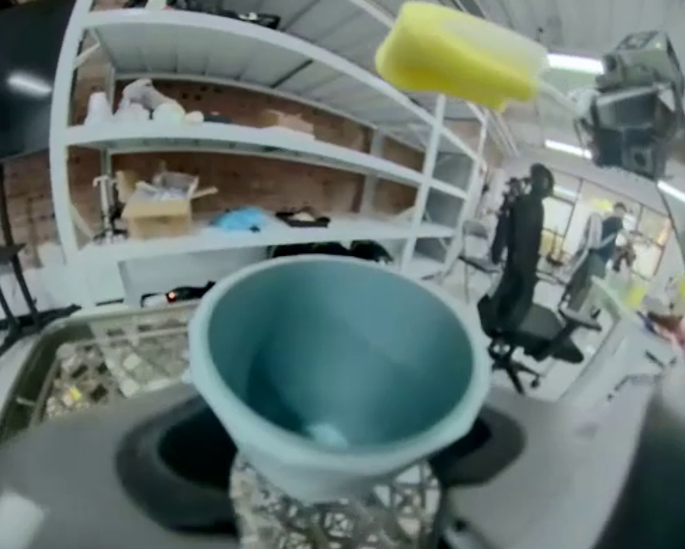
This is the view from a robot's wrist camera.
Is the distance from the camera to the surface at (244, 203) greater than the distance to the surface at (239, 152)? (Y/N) Y
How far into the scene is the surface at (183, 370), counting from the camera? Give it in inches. Approx. 8.1 in
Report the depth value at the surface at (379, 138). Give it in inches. Approx. 65.7 in
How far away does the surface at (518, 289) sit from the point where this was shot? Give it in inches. Approx. 31.8 in
